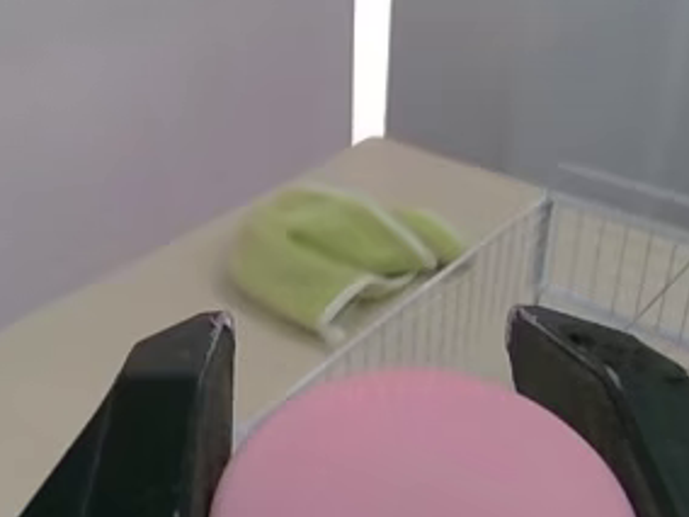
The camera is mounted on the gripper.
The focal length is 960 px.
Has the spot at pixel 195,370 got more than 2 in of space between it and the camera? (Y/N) Y
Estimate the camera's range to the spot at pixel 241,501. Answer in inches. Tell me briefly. The distance between the lens and the spot at pixel 241,501 is 2.7 in.
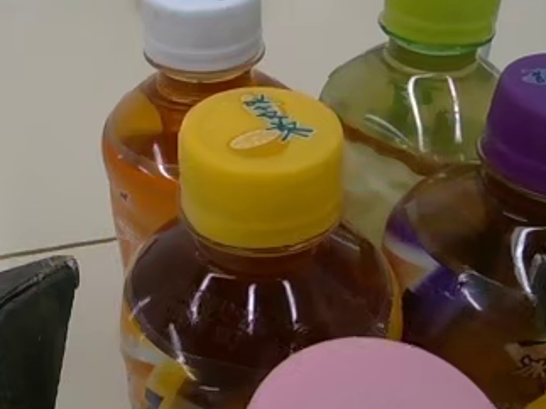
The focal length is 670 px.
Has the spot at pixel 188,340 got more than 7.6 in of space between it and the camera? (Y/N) N
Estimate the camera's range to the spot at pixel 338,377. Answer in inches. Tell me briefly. The distance between the lens and the spot at pixel 338,377 is 3.0 in.
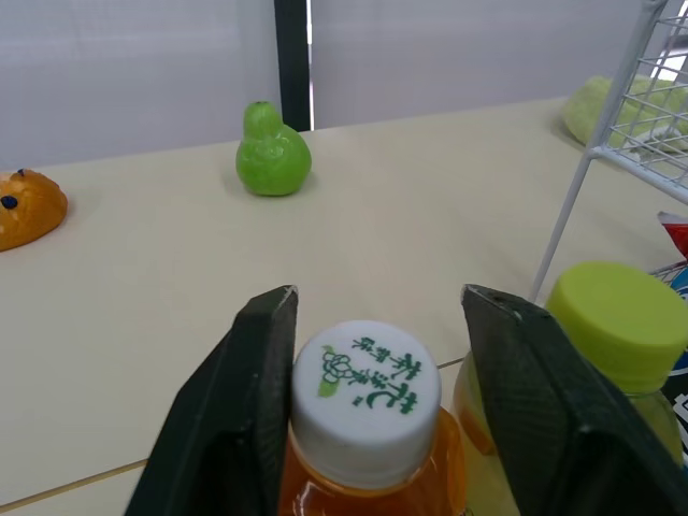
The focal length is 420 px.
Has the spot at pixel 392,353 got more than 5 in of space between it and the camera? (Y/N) N
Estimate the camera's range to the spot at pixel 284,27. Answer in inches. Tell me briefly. The distance between the lens and the spot at pixel 284,27 is 23.6 in.
